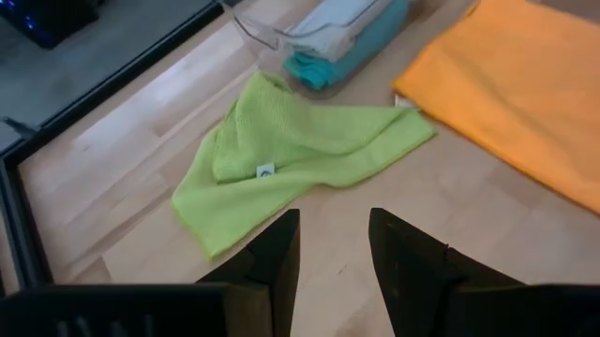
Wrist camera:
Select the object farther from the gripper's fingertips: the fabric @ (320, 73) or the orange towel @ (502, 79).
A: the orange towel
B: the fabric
A
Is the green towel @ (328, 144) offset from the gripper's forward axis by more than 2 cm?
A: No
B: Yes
B
